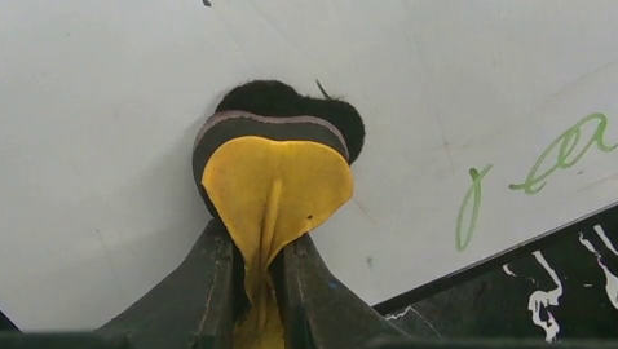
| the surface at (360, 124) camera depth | 14 cm |
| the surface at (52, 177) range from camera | 13 cm |
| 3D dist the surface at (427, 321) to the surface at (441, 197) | 9 cm |
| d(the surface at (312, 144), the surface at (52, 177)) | 6 cm |
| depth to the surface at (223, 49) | 12 cm |
